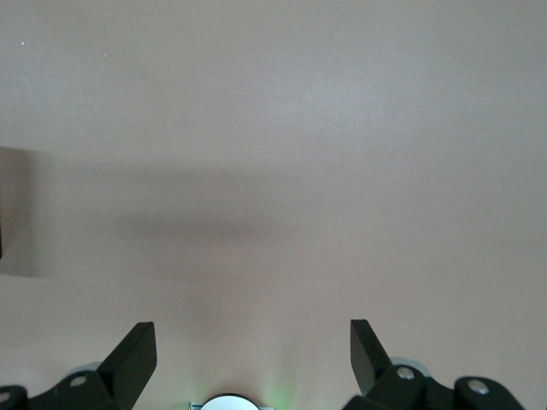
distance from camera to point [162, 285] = 66cm.
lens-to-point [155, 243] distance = 64cm.
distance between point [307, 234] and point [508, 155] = 38cm.
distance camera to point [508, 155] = 58cm.
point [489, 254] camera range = 62cm.
